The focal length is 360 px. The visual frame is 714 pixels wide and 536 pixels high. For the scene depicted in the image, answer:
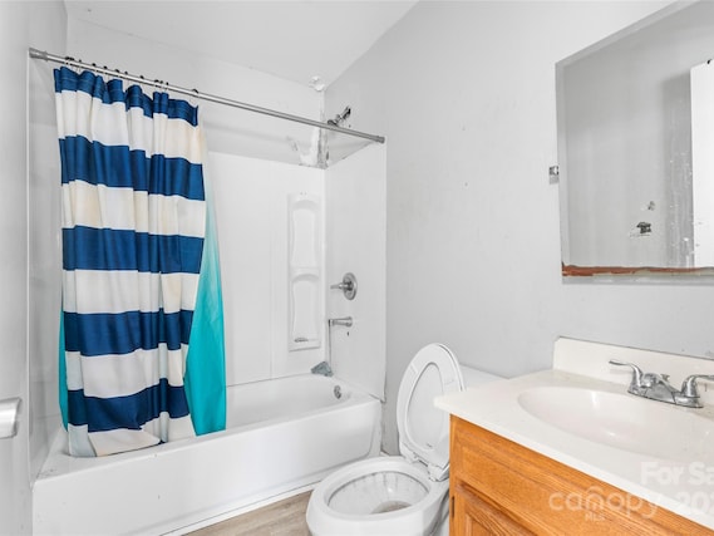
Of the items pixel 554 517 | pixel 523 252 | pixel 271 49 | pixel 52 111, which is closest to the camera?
pixel 554 517

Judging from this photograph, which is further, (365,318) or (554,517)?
(365,318)

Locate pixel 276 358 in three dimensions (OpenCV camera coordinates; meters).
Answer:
(-0.54, 0.61, 2.43)

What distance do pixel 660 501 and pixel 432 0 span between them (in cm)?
201

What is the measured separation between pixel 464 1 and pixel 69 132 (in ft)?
5.68

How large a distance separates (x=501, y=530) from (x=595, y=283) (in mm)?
738

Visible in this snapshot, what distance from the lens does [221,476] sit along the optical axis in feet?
5.22

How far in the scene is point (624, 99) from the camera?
1.02 metres

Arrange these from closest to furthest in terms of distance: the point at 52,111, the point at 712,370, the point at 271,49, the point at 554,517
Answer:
the point at 554,517 < the point at 712,370 < the point at 52,111 < the point at 271,49

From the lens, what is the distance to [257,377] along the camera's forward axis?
2.36 m

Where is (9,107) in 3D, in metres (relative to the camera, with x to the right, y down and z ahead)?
(-0.93, -0.43, 0.99)

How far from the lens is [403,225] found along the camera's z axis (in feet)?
6.08

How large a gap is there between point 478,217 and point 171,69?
2085 mm

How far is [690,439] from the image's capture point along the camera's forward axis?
726 millimetres

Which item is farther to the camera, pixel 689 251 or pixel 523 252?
pixel 523 252

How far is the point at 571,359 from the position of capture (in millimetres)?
1116

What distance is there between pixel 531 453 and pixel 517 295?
0.68 m

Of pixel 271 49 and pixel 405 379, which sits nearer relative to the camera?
pixel 405 379

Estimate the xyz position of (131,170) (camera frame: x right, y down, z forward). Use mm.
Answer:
(-1004, -436, 1634)

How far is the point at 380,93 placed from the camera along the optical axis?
6.77 ft

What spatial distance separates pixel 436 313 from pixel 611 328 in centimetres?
73

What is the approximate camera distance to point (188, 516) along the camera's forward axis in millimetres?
1554

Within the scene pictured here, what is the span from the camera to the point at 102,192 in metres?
1.55
